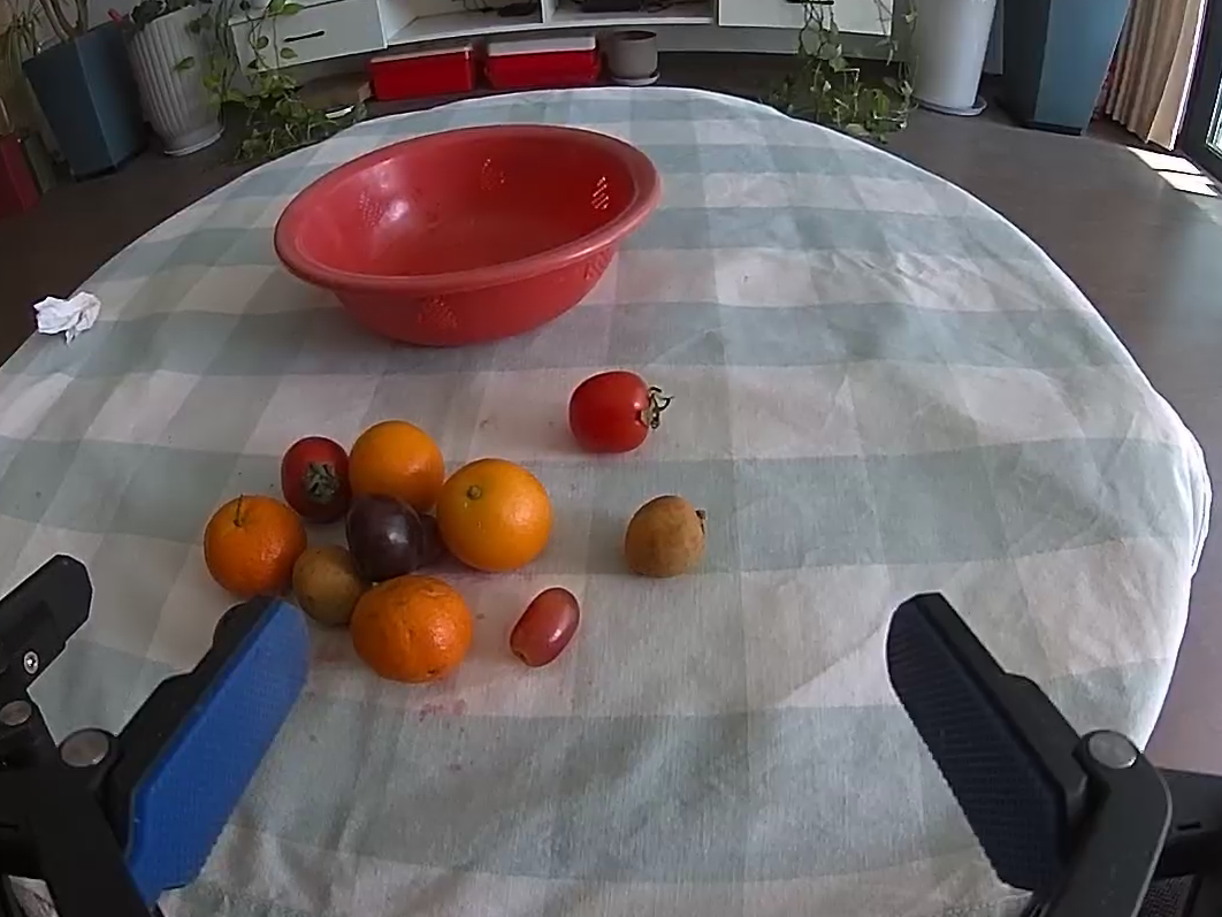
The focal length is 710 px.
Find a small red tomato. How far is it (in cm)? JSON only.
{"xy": [545, 627], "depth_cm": 20.8}
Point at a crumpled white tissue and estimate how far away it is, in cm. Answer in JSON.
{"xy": [67, 314], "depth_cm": 36.6}
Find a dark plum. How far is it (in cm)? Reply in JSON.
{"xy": [387, 539], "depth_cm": 21.1}
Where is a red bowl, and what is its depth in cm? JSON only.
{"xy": [467, 234], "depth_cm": 41.6}
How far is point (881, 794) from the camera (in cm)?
16.7
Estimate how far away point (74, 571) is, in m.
0.14
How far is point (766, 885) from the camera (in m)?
0.15
